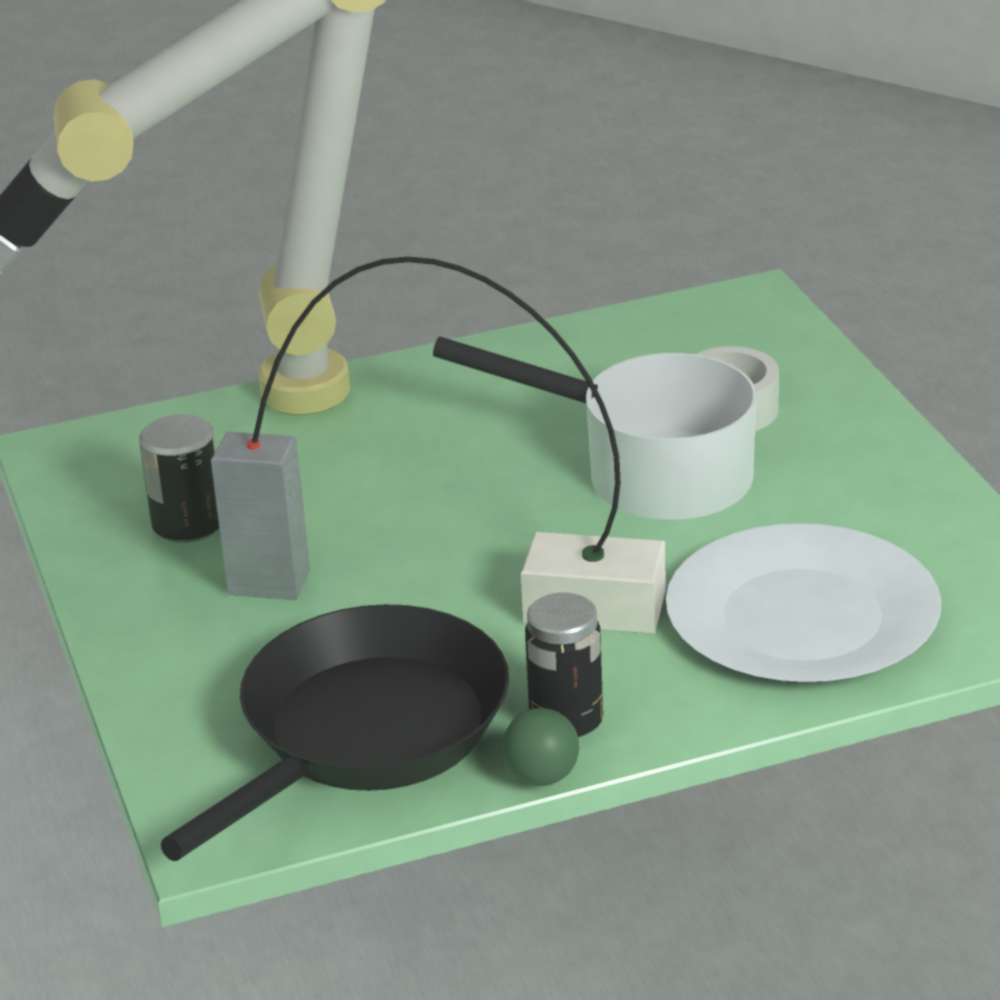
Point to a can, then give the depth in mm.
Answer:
[180,477], 2555 mm

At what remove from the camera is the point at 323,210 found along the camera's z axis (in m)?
2.69

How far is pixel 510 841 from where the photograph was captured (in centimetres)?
347.7

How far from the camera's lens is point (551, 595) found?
89.99 inches

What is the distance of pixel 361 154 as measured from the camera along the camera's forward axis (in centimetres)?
528.1

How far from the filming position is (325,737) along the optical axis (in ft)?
7.61

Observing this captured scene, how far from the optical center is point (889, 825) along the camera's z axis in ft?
11.38

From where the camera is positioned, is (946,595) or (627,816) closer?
(946,595)

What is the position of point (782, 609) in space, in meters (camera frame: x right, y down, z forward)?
(0.265, 0.103, 2.450)

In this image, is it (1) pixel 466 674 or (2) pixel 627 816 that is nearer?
(1) pixel 466 674

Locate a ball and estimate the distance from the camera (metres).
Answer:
[540, 747], 2.214 metres

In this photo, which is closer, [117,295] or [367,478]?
[367,478]

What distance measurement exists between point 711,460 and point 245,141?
297.3 cm

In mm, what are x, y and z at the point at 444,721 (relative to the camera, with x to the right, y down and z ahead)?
(-50, 198, 2331)

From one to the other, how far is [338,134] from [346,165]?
0.04 meters

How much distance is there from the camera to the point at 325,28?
259.5 centimetres

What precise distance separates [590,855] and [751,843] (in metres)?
0.21

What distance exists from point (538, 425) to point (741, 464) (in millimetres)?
260

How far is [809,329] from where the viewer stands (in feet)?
9.52
